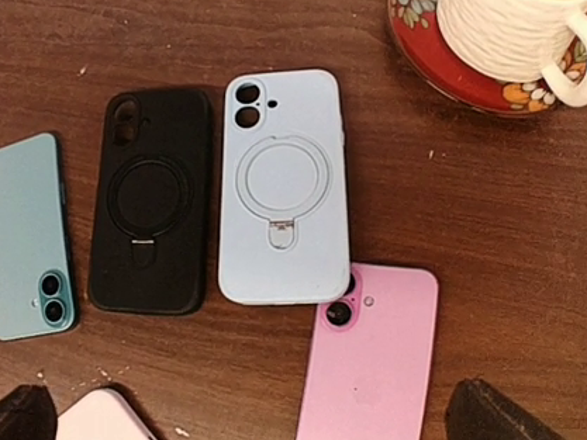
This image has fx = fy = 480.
The straight-line distance between the black case seen at column 149, row 224 and the white case seen at column 285, row 220 is 8.4 cm.
The white case seen at column 285, row 220 is roughly 7.3 cm across.
The teal phone seen at column 31, row 294 lies at roughly 29.4 cm from the camera.
